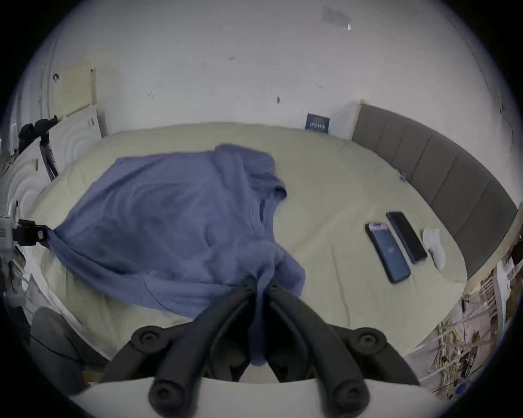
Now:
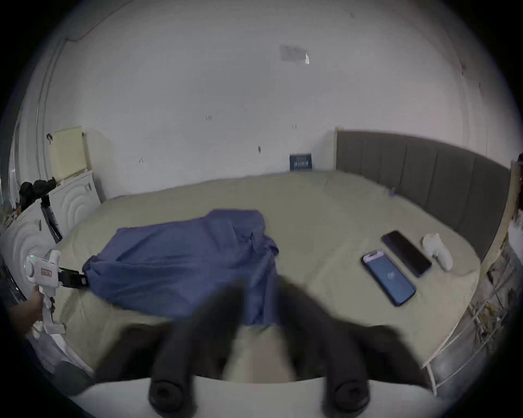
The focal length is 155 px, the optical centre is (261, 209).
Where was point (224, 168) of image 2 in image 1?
[237, 112]
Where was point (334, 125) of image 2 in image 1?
[359, 97]
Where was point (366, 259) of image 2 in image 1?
[371, 227]
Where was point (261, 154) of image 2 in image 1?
[279, 105]
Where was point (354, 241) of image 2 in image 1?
[361, 207]
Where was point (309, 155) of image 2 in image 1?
[327, 119]
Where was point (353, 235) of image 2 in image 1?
[361, 202]
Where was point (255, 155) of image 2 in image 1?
[273, 105]
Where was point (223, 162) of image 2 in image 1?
[238, 106]
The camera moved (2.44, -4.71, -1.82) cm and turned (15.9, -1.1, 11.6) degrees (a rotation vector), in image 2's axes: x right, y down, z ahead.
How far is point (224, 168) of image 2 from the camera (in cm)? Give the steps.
Match in image 1: (237, 112)
Lens distortion: too large to triangulate
Estimated depth ≈ 109.4 cm
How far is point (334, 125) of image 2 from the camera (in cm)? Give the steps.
Match in image 1: (359, 97)
Lens distortion: too large to triangulate
Estimated depth ≈ 102.4 cm
